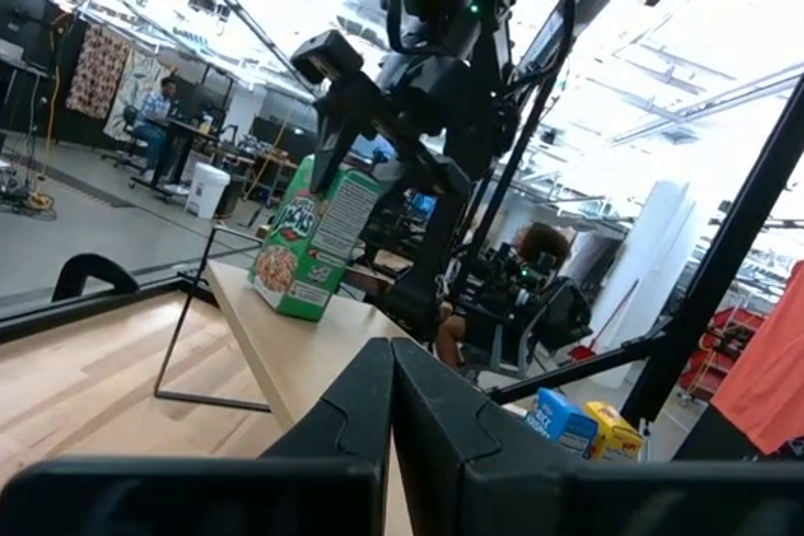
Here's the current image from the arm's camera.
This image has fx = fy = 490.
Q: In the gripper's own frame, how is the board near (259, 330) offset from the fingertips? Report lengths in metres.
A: left: 0.07 m, down: 0.10 m and forward: 0.22 m
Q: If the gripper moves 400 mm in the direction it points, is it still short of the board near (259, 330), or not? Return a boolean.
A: false
